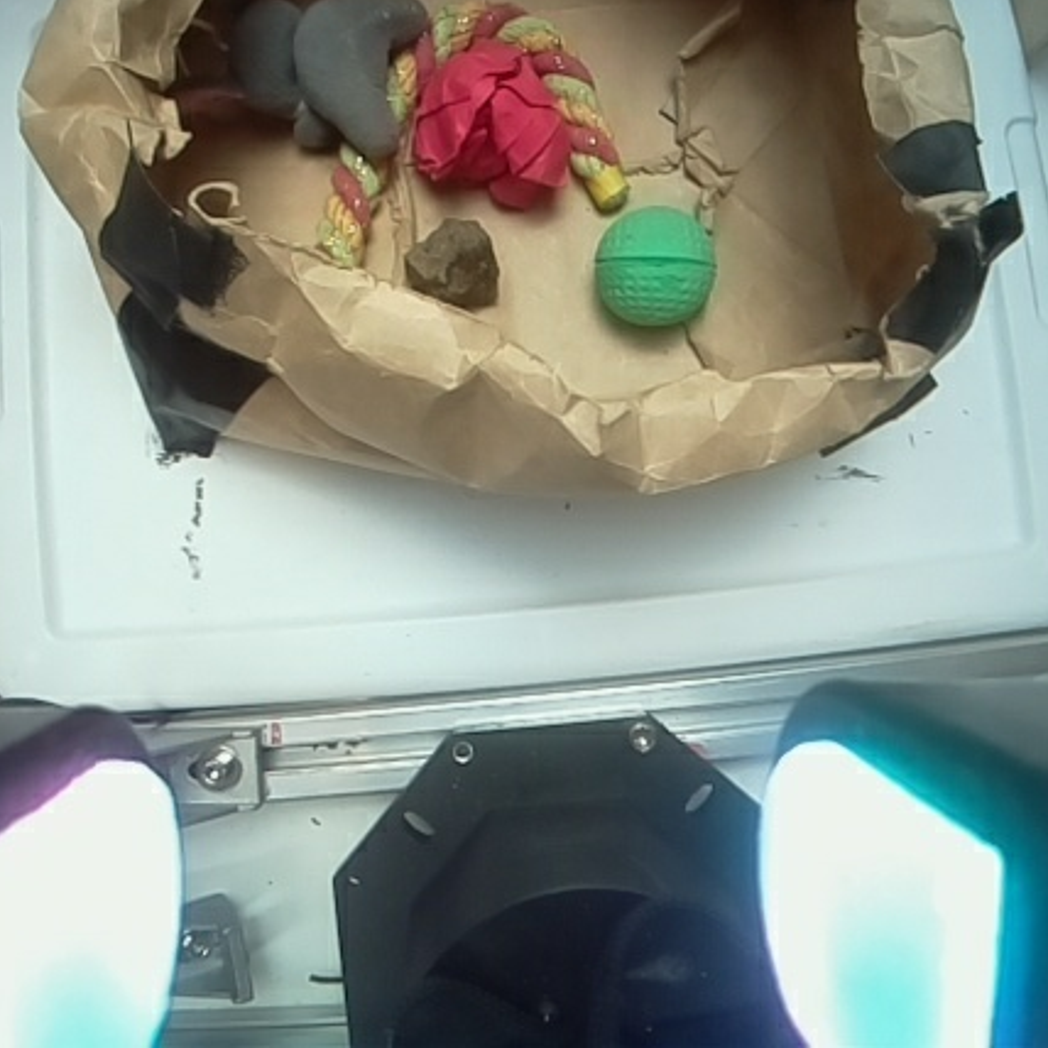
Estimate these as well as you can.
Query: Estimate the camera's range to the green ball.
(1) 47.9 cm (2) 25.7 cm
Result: (2)
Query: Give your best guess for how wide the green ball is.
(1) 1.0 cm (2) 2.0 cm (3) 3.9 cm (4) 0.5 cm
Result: (3)
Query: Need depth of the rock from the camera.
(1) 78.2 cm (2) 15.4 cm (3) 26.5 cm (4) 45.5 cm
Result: (3)
